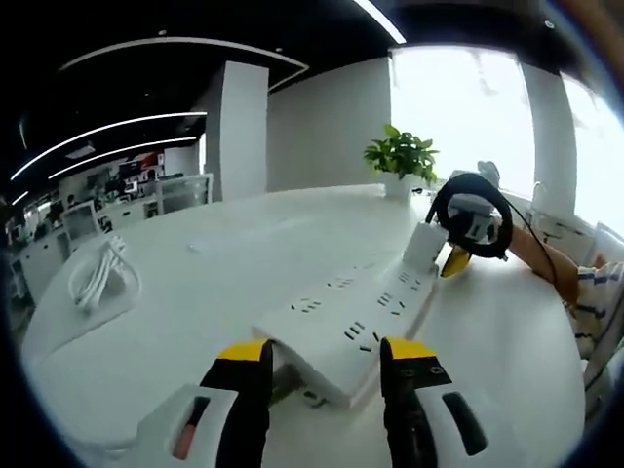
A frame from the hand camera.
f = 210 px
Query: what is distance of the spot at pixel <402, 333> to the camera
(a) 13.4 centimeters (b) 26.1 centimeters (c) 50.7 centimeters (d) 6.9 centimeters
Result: a
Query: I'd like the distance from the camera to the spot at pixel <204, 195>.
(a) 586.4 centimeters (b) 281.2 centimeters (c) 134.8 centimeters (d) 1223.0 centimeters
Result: c
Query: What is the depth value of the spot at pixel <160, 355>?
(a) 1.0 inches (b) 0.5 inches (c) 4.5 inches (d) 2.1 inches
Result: c
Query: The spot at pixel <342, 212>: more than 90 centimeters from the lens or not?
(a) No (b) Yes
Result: a
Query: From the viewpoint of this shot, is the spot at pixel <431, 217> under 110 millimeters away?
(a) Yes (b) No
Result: b
